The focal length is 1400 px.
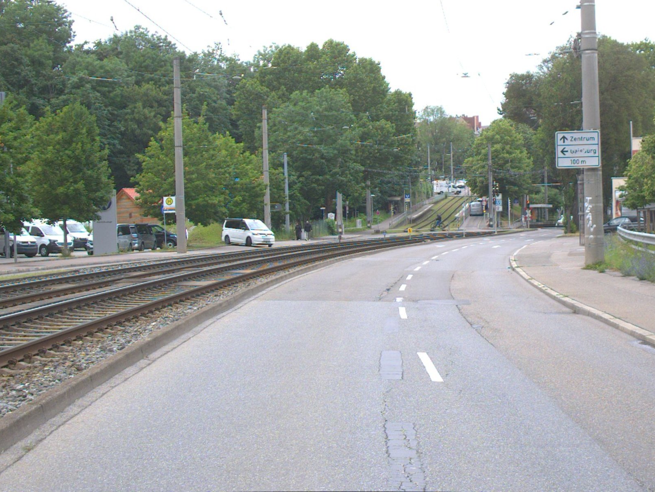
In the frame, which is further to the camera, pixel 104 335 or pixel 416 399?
pixel 104 335

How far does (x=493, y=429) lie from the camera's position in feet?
34.0

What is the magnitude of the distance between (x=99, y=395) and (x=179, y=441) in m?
2.61

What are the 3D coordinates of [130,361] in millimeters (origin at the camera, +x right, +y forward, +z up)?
(-1938, 13826, -1132)

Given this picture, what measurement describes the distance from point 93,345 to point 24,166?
45661mm

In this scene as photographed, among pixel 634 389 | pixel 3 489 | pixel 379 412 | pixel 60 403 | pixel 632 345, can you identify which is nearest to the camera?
pixel 3 489

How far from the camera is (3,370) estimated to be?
14326mm

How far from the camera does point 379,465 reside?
28.6ft

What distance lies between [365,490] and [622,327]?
13129mm

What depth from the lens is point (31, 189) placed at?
2384 inches

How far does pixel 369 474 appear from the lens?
838 cm

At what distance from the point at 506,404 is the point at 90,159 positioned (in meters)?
62.3

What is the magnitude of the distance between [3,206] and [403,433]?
51505 mm

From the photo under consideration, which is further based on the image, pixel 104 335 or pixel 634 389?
pixel 104 335

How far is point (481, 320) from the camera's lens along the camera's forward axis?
74.8ft

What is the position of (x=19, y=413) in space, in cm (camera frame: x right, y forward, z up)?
(-225, 1027, -122)

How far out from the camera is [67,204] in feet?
239

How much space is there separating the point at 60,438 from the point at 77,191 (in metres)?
63.1

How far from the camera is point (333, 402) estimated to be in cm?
1179

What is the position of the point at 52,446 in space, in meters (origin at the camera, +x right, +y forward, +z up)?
(-1.83, 9.32, -1.32)

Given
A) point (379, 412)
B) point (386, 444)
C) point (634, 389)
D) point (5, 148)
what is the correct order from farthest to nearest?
point (5, 148) > point (634, 389) > point (379, 412) > point (386, 444)

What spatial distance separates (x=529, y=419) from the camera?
1098 cm

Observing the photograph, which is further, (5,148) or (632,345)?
(5,148)
